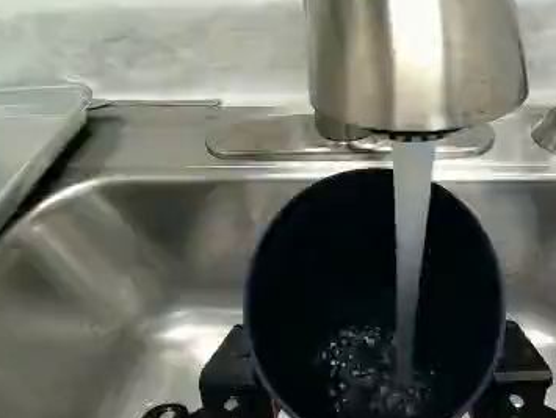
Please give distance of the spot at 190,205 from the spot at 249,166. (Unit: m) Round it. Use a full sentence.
Between the spot at 190,205 and the spot at 249,166, the distance is 0.07 meters.

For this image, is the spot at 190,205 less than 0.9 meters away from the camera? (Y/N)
Y

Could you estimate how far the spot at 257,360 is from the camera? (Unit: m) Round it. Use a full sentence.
Seen from the camera, the spot at 257,360 lies at a depth of 0.11 meters.

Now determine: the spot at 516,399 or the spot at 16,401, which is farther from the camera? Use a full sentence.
Depth comparison of the spot at 516,399 and the spot at 16,401: the farther is the spot at 16,401.

